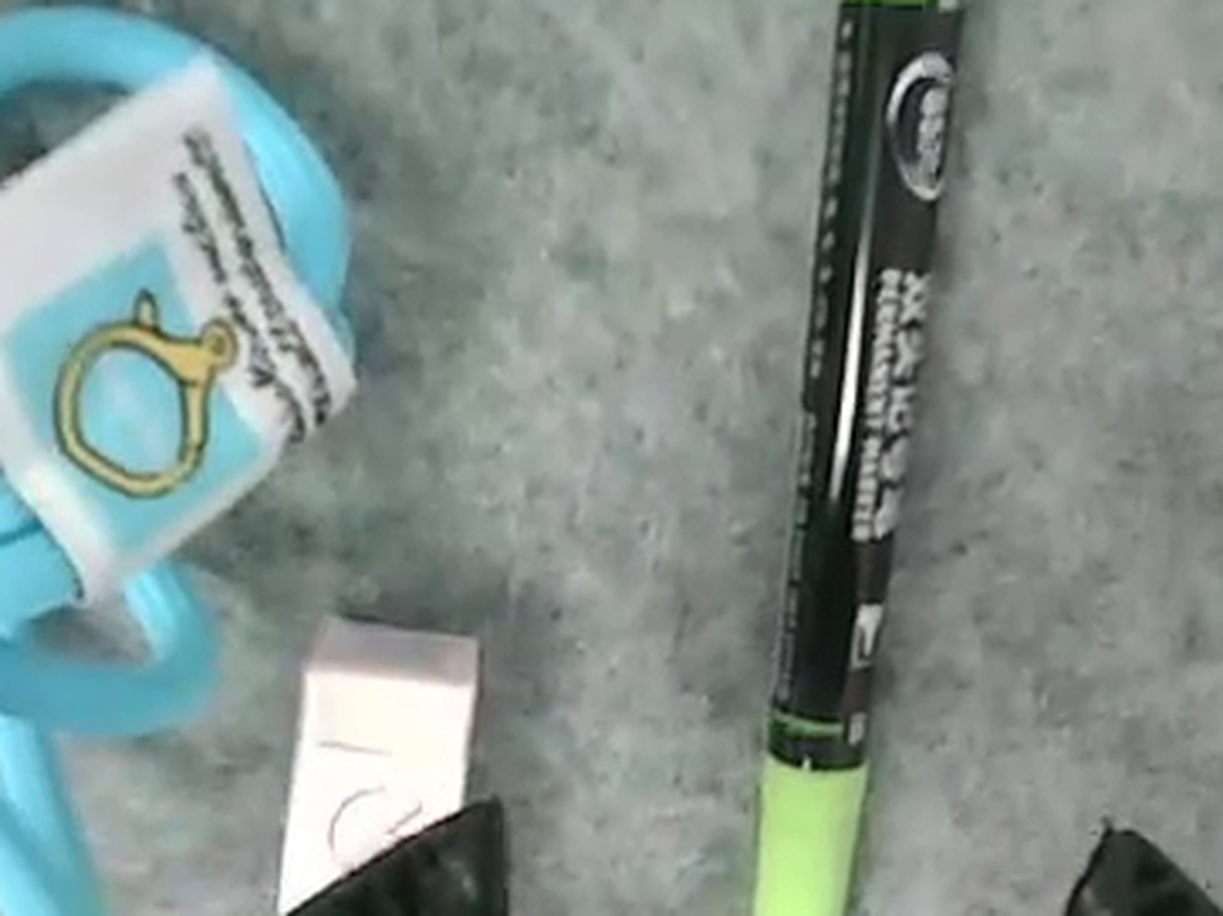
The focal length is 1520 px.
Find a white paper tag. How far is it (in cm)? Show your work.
Location: (143, 346)
Endpoints: (37, 162), (255, 484)
Apparent size = sqrt((255 - 37)^2 + (484 - 162)^2) = 389 px
Real size ≈ 2.7 cm
Distance from the camera = focal length * real size / apparent size = 1520 * 2.7 / 389 = 10.6 cm
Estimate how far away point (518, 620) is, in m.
0.151
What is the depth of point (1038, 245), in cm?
14.2
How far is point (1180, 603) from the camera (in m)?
0.151
